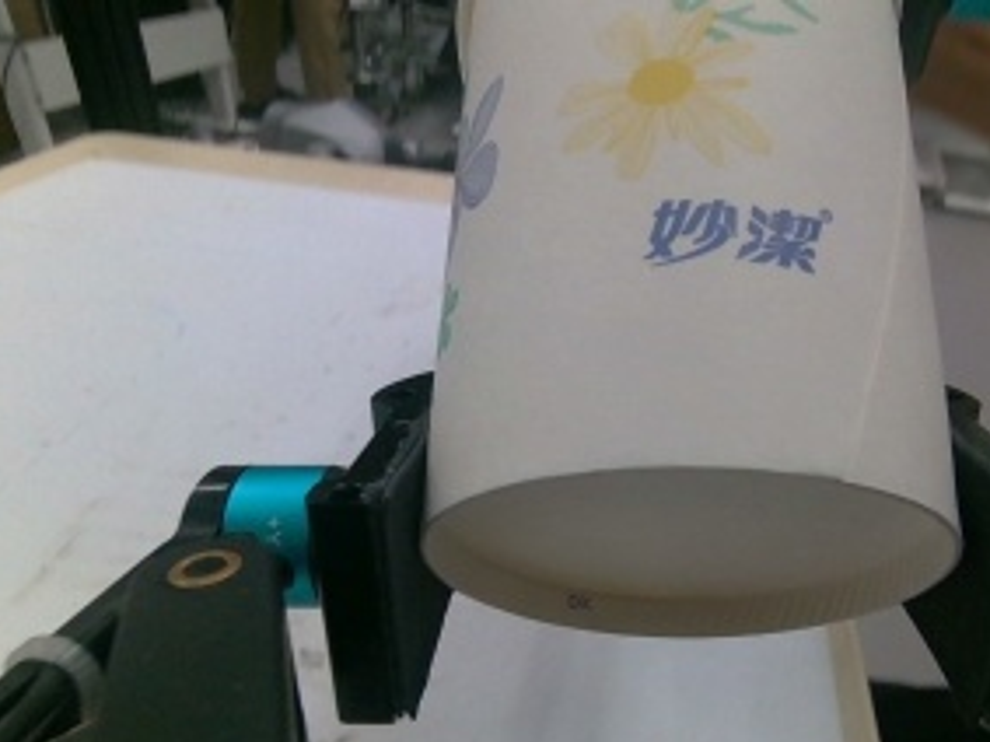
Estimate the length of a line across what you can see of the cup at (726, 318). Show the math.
Physical size ≈ 5.3 cm
Edge pixels: (442, 318), (932, 318)
Apparent size = 932 − 442 = 490 px
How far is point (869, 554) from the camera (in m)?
0.082
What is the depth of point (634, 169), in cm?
7.3
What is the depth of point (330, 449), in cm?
31.4
